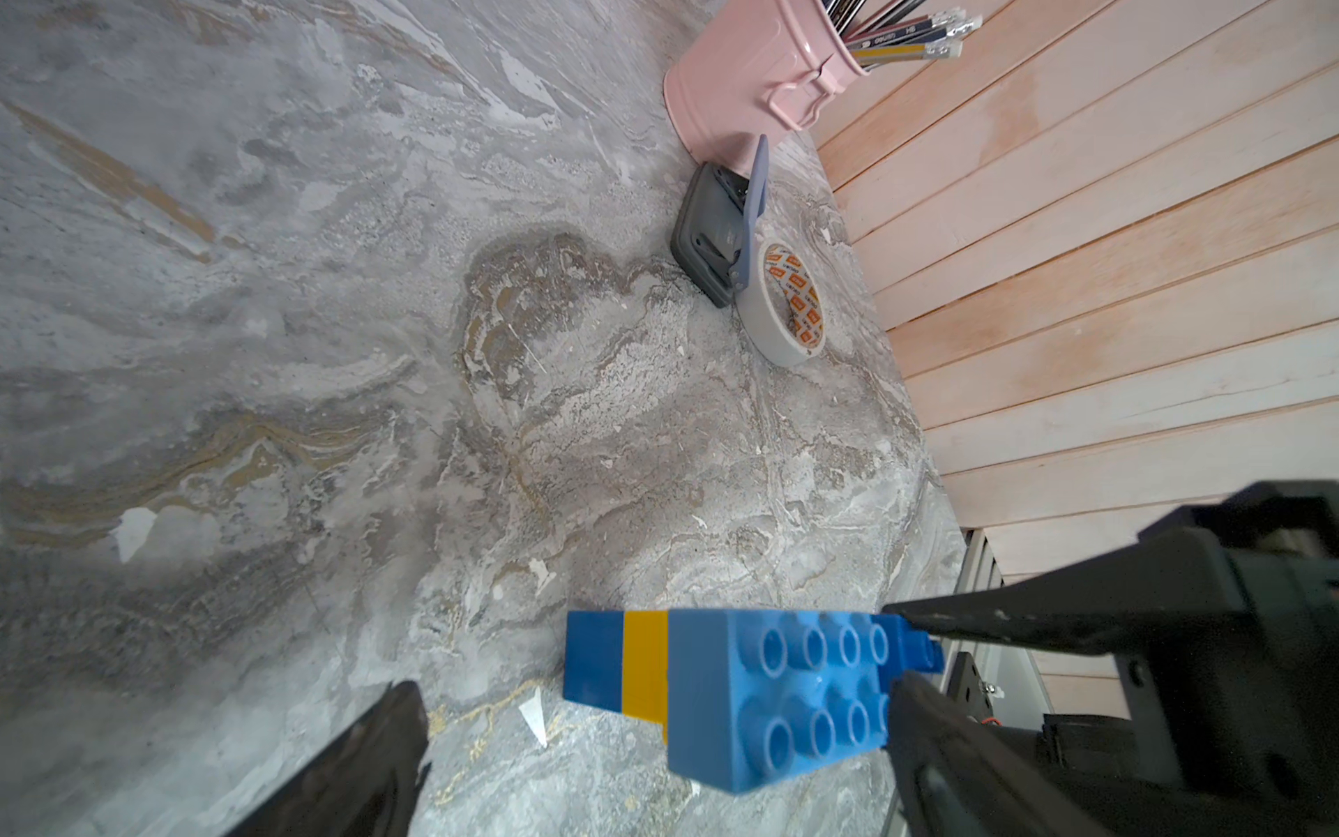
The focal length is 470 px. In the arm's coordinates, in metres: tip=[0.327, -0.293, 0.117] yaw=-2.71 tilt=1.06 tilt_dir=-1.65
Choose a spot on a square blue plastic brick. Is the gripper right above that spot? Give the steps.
Square blue plastic brick: at (778, 702)
Spot straight below the gripper: (468, 672)
Error right in the image ≈ 0.023 m
Error up in the image ≈ -0.002 m
Image right, in the arm's axes = (cos(yaw), sin(yaw)) = (cos(-2.71), sin(-2.71)) = (-0.908, -0.418)
Image up, in the arm's axes = (-sin(yaw), cos(yaw)) = (0.418, -0.908)
Move = error right × image right + error up × image up = 0.023 × (-0.908, -0.418) + (-0.002) × (0.418, -0.908) = (-0.022, -0.008) m
Target = tip + move = (0.327, -0.293) + (-0.022, -0.008) = (0.305, -0.301) m
Distance to move = √((-0.022)² + (-0.008)²) = 0.023 m
Lined up (within 0.02 m)? 0.023 ≥ 0.02, so no
